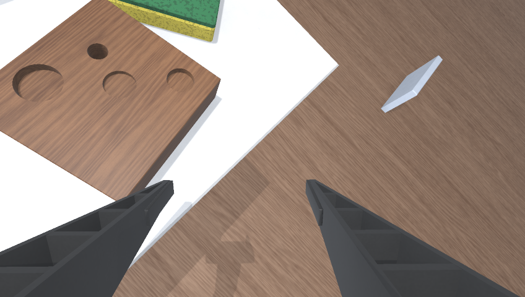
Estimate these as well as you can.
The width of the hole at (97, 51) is 1.3 cm.
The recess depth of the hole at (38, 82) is 0.7 cm.
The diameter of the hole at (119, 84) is 2.1 cm.
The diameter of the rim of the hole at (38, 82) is 2.6 cm.
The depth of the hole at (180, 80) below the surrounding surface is 0.6 cm.
